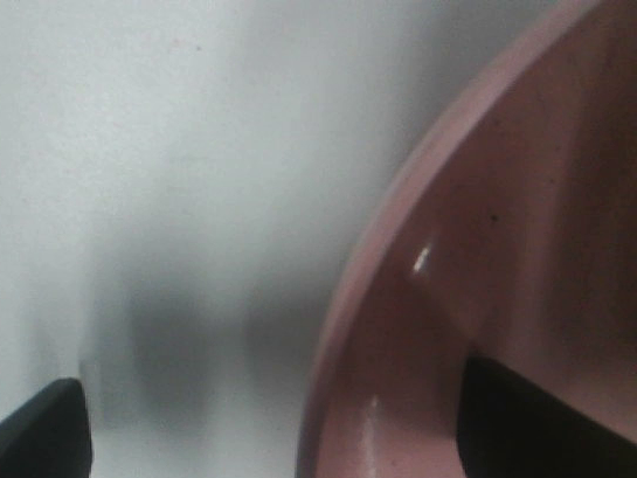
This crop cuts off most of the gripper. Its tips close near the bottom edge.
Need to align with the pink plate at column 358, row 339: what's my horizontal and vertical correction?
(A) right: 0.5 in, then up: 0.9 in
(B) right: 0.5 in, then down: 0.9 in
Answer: A
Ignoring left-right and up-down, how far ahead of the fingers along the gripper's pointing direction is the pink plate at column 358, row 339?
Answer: 0.3 in.
